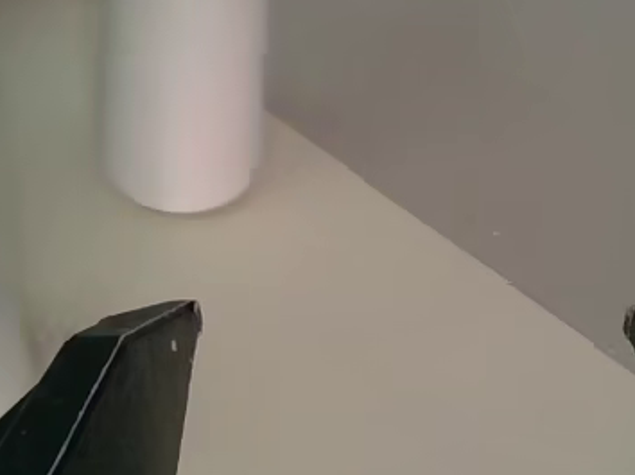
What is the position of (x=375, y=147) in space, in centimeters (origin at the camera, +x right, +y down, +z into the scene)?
(3.5, -5.2, 41.4)

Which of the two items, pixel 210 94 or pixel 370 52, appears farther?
pixel 370 52

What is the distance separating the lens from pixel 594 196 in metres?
0.426

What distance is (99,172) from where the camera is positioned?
0.358 meters

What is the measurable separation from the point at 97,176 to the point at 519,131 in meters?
0.255

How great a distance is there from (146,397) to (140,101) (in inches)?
9.53

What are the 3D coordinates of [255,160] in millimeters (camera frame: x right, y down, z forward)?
(-32, -40, 375)

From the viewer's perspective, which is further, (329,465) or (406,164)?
(406,164)

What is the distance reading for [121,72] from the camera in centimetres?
29.7

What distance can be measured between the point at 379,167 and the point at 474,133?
0.239ft

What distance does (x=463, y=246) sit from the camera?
0.387 m

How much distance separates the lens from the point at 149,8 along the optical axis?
271mm

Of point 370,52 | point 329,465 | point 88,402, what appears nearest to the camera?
point 88,402

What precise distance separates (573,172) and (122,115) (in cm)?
27.2

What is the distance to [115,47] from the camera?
0.951ft

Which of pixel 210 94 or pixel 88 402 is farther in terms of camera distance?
pixel 210 94

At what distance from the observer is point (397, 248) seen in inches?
14.84

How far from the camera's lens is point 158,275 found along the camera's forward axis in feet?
1.093

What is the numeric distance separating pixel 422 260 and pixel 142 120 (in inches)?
6.27

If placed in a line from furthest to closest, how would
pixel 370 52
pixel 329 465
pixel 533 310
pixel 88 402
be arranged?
pixel 370 52 → pixel 533 310 → pixel 329 465 → pixel 88 402

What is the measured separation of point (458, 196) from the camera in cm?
40.6

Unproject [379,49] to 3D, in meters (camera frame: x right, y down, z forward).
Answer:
(0.041, -0.122, 0.462)
